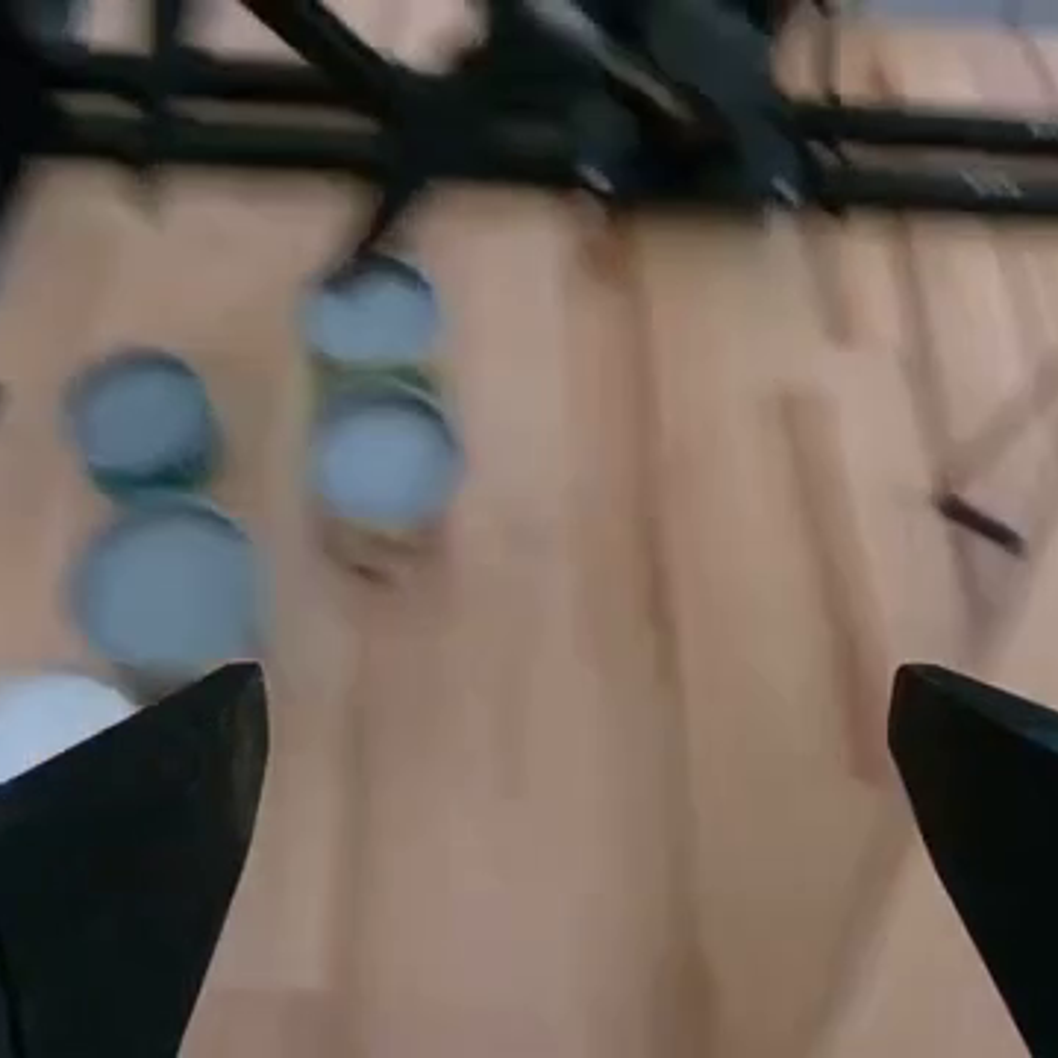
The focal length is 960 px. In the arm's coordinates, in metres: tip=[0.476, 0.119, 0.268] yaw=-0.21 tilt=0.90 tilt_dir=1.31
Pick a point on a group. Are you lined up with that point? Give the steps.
Group: pixel (383, 465)
Where the gripper would land if lowered vertically: (489, 976)
Error right in the picture ≈ -0.047 m
Error up in the picture ≈ 0.180 m
Picture right, in the arm's axes = (cos(yaw), sin(yaw)) = (cos(-0.21), sin(-0.21)) = (0.978, -0.208)
Picture up, in the arm's axes = (-sin(yaw), cos(yaw)) = (0.208, 0.978)
Move = error right × picture right + error up × picture up = -0.047 × (0.978, -0.208) + 0.180 × (0.208, 0.978) = (-0.009, 0.186) m
Target = tip + move = (0.476, 0.119) + (-0.009, 0.186) = (0.467, 0.305) m
Distance to move = √((-0.009)² + 0.186²) = 0.186 m
Lined up (within 0.02 m)? 0.186 ≥ 0.02, so no
